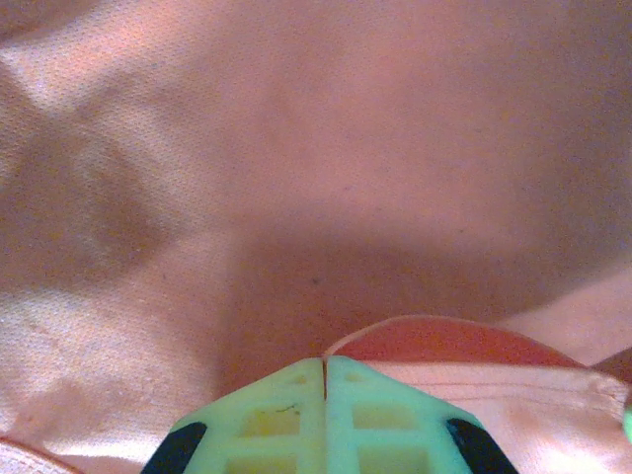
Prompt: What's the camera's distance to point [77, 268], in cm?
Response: 12.9

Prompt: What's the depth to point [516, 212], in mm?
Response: 171

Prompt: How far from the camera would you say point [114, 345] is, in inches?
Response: 5.4

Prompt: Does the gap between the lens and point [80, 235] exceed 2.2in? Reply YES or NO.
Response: YES.

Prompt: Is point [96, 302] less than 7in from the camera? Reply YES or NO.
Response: YES.

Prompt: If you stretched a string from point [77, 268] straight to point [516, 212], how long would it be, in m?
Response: 0.177

